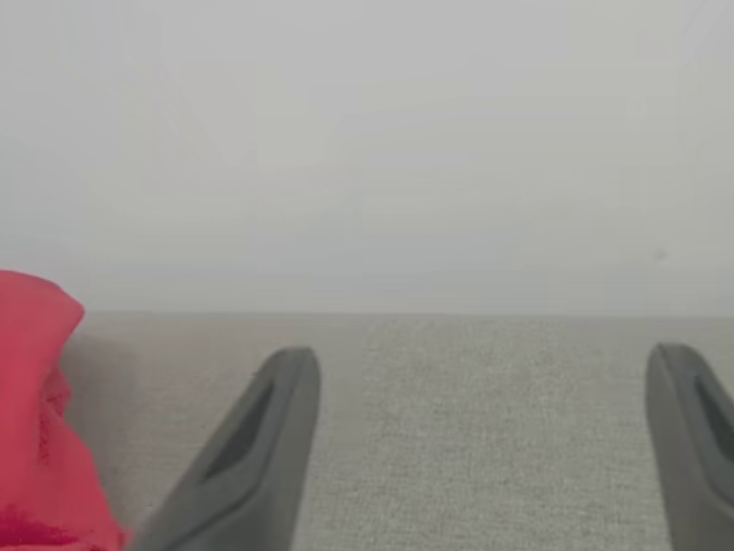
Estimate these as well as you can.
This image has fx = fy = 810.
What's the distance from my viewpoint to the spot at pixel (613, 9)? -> 455 mm
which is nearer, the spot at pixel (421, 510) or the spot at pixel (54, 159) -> the spot at pixel (421, 510)
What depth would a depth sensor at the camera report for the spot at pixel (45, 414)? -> 308 mm
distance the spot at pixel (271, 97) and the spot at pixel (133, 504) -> 281 mm
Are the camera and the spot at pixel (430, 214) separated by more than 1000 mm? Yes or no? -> no
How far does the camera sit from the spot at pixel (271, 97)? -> 520 mm
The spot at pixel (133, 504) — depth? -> 324 mm
